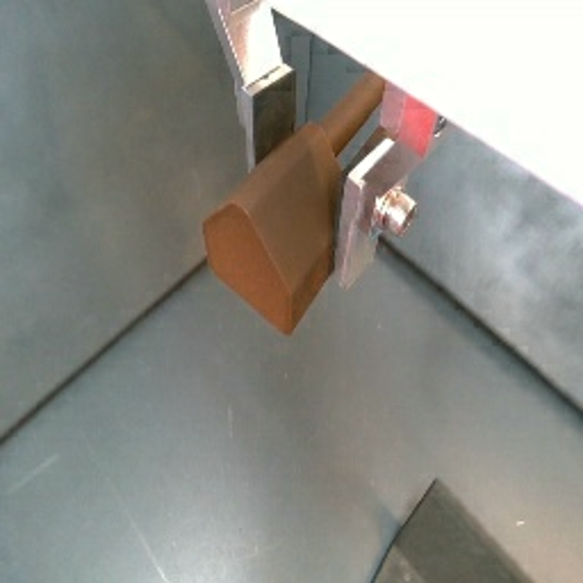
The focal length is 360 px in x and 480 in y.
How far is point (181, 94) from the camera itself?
27.5cm

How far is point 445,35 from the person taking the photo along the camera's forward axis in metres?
0.067

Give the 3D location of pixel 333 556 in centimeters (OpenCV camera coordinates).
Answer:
(2.9, 11.8, 21.1)

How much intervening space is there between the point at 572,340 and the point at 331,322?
172 millimetres

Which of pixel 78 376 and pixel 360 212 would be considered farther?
pixel 78 376

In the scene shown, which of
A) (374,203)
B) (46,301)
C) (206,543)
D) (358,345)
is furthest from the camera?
(358,345)

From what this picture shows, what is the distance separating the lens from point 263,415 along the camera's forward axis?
0.247 metres

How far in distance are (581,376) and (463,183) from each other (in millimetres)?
134

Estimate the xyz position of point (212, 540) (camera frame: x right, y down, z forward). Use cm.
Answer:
(-4.3, 11.1, 21.2)

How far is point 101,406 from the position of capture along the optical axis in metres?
0.244

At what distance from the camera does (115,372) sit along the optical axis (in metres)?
0.256

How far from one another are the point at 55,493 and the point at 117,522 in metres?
0.042

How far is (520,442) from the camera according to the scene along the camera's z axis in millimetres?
247

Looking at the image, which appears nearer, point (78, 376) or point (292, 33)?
point (78, 376)

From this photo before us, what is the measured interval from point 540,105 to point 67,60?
0.270 metres

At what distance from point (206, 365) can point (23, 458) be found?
122 millimetres

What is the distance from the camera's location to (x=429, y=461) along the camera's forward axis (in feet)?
0.783

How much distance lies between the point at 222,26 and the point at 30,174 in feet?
0.580

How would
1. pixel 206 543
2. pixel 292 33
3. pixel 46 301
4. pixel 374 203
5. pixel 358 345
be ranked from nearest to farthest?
pixel 374 203 → pixel 206 543 → pixel 46 301 → pixel 358 345 → pixel 292 33

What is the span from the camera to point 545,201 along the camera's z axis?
0.260m

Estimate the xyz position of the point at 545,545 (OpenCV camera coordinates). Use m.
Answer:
(0.162, 0.117, 0.220)

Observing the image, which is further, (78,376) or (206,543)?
(78,376)

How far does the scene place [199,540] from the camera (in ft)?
0.694
